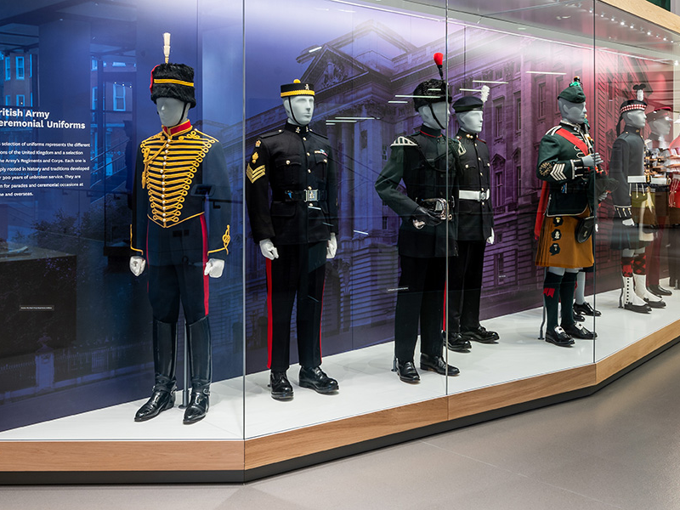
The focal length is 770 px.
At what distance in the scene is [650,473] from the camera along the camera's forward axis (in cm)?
318

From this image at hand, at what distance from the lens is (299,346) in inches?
143

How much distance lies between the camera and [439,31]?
12.3 ft

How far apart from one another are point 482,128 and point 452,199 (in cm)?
46

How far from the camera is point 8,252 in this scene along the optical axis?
3347mm

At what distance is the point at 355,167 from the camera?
11.7ft

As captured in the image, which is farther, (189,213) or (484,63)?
(484,63)

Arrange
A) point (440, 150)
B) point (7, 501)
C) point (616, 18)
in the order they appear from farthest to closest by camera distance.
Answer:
point (616, 18), point (440, 150), point (7, 501)

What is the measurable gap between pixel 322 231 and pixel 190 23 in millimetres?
1077

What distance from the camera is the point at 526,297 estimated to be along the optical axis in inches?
178

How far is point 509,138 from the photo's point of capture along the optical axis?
4.28 meters

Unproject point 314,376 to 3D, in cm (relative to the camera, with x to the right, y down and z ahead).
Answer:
(-12, 58, 366)

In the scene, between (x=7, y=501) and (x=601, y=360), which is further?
(x=601, y=360)

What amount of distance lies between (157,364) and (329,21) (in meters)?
1.74

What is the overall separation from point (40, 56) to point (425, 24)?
68.5 inches

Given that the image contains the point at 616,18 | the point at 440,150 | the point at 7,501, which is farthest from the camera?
the point at 616,18

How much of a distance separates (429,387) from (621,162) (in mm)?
2300

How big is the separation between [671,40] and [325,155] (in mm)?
3530

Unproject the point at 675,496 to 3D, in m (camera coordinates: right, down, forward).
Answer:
(1.31, 0.95, 2.92)

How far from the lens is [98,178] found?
3.53 meters

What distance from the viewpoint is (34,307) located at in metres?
3.42

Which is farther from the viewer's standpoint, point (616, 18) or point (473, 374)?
point (616, 18)

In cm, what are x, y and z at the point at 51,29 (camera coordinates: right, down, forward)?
(-123, -97, 337)
